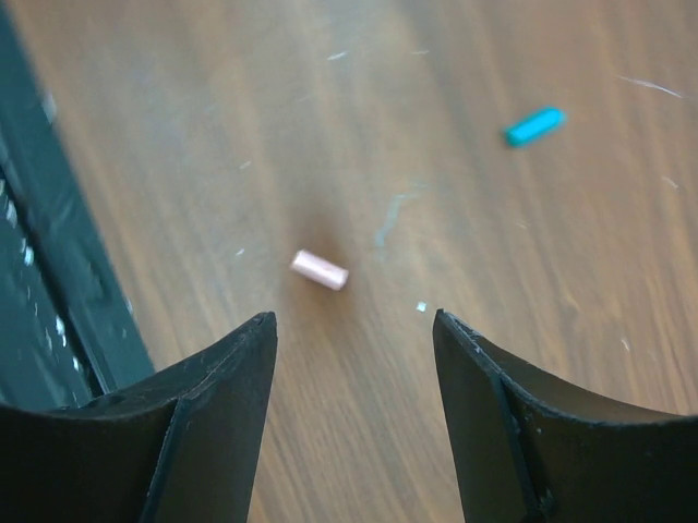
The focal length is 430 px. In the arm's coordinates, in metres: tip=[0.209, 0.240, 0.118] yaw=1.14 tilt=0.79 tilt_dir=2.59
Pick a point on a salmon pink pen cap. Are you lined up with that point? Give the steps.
Salmon pink pen cap: pixel (311, 266)
Spot straight below the gripper: (335, 283)
Error right in the image ~ -0.014 m
Error up in the image ~ 0.010 m
Image right, in the arm's axes = (cos(yaw), sin(yaw)) = (cos(1.14), sin(1.14)) = (0.418, 0.909)
Image up, in the arm's axes = (-sin(yaw), cos(yaw)) = (-0.909, 0.418)
Move = error right * image right + error up * image up = -0.014 * (0.418, 0.909) + 0.010 * (-0.909, 0.418) = (-0.015, -0.009) m
Goal = tip + move = (0.209, 0.240) + (-0.015, -0.009) = (0.194, 0.231) m
Distance to move = sqrt((-0.015)**2 + (-0.009)**2) = 0.017 m
Lined up (within 0.02 m)? 0.017 < 0.02, so yes
